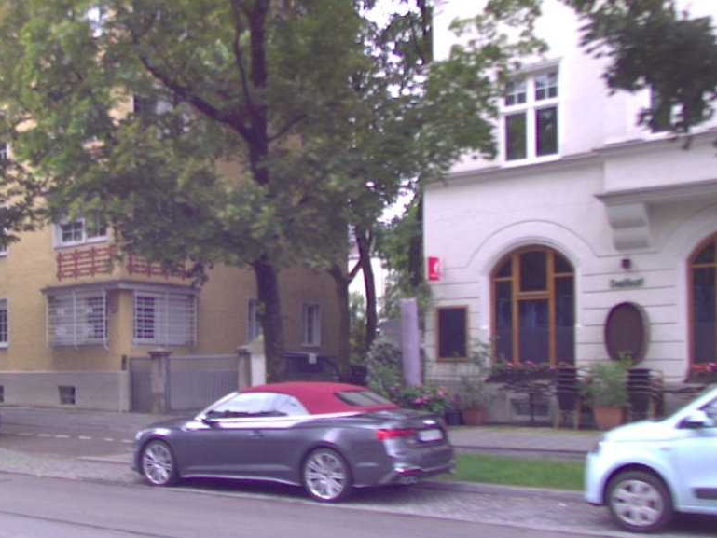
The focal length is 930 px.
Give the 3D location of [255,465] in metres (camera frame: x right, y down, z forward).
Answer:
(-1.28, 2.40, 11.53)

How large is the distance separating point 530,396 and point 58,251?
16.0m

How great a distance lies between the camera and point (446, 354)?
21.2m

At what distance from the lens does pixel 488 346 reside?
20.8 metres

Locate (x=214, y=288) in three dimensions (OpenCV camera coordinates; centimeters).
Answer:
(-482, 60, 3080)

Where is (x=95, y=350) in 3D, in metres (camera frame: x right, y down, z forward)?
(-7.98, 2.36, 27.35)

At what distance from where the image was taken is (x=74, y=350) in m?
27.9

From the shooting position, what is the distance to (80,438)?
2007 centimetres

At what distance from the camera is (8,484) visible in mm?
12606

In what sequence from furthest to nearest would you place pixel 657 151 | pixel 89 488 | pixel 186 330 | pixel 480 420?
pixel 186 330 → pixel 480 420 → pixel 657 151 → pixel 89 488

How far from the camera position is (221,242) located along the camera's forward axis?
13996mm

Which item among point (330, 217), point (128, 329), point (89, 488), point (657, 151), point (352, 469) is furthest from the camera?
point (128, 329)

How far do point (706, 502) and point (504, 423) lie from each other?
37.6 feet

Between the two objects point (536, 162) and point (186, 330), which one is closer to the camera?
point (536, 162)

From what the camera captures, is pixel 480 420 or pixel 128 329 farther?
pixel 128 329

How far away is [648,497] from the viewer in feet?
30.1

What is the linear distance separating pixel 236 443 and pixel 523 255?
35.0 ft

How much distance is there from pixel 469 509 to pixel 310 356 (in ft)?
81.7

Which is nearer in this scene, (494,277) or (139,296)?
(494,277)

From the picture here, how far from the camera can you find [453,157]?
14.2 metres

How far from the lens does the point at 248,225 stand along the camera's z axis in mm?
13485

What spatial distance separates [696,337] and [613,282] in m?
1.82

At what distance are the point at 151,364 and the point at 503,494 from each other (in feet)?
59.2
